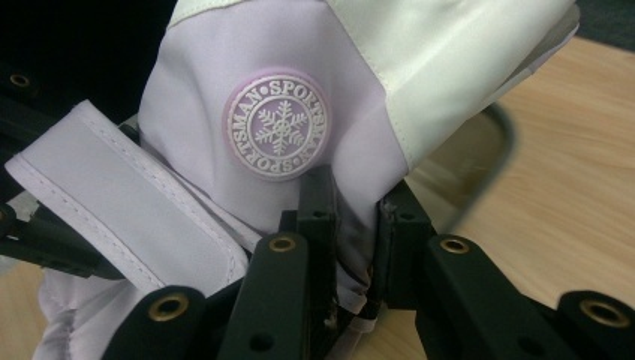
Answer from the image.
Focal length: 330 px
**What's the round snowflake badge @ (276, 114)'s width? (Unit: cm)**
2.6 cm

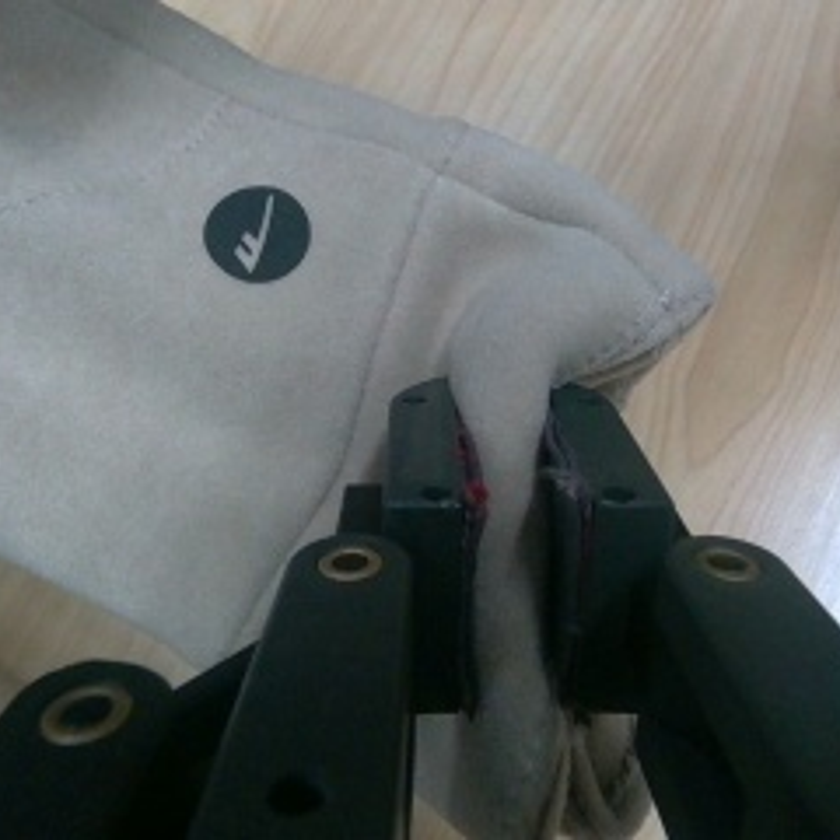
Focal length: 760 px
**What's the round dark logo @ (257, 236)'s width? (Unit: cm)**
2.1 cm

